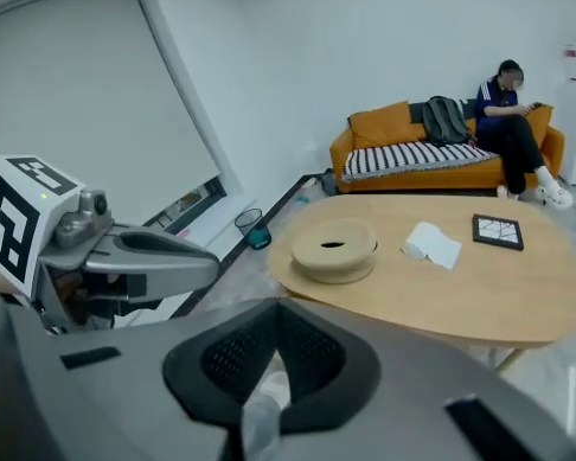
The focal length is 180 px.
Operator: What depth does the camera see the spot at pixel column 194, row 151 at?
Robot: 1127 mm
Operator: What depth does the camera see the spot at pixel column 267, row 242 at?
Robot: 1409 mm
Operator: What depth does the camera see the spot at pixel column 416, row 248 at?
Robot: 396 mm
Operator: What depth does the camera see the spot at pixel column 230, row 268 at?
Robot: 1331 mm
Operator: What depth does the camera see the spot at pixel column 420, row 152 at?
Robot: 992 mm
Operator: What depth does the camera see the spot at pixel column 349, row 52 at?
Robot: 1071 mm
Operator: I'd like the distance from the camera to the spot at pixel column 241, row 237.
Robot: 1405 mm
